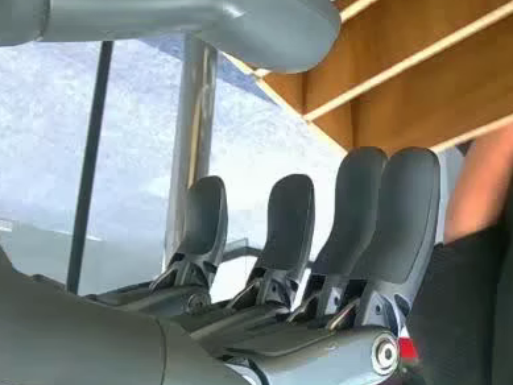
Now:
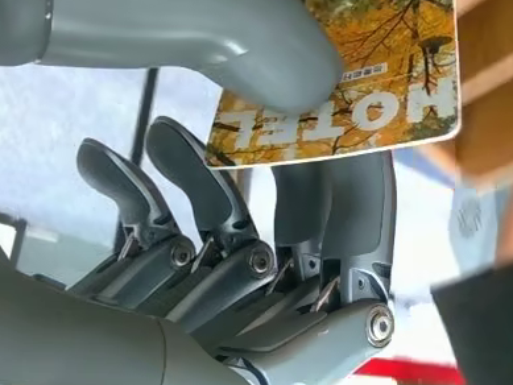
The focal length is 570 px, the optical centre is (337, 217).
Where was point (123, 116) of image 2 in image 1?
[75, 102]
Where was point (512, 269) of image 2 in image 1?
[459, 244]
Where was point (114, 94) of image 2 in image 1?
[65, 80]
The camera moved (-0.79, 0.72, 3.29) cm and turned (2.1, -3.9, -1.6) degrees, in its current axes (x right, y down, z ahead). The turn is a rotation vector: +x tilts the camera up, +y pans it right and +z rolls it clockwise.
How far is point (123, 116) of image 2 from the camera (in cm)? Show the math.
Same point in image 1: (75, 102)
Lens distortion: small
Without the rotation = (75, 102) rotated by (-2.1, 3.9, 1.6) degrees = (125, 120)
Disparity in y = 120 − 116 = 4 px, too small to triangulate
Estimated depth ≈ 192.9 cm
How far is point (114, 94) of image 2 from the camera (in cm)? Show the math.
Same point in image 1: (65, 80)
Lens distortion: small
Without the rotation = (65, 80) rotated by (-2.1, 3.9, 1.6) degrees = (117, 99)
Disparity in y = 99 − 94 = 5 px, too small to triangulate
Estimated depth ≈ 180.0 cm
